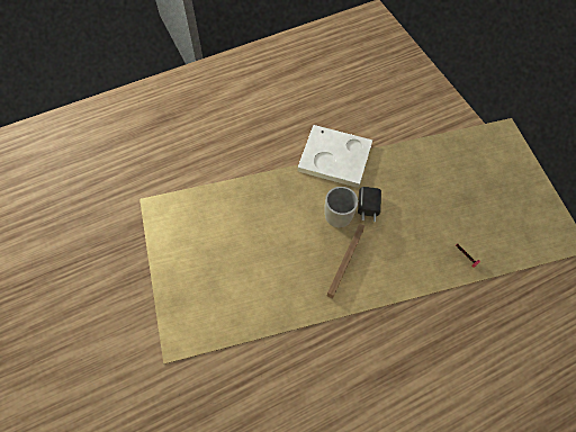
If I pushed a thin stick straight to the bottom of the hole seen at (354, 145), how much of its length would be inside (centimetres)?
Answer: 0.5
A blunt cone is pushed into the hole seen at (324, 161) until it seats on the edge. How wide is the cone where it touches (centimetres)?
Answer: 4.0
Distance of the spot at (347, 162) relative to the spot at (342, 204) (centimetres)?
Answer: 7.9
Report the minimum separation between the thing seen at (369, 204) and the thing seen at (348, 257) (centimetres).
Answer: 0.8
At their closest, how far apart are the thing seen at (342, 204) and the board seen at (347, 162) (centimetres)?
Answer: 3.8
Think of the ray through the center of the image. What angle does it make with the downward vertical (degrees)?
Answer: 28
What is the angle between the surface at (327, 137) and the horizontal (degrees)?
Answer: 2
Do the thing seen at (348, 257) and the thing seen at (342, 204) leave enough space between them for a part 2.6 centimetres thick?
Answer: nope
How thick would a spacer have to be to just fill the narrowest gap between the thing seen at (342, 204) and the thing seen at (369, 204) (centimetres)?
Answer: 0.6
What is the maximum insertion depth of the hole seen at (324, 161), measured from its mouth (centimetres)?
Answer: 0.4
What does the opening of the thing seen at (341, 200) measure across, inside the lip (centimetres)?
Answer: 4.6
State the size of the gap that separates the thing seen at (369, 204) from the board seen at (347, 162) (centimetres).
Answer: 1.0
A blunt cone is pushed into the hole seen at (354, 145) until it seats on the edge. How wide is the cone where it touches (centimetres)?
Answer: 3.0
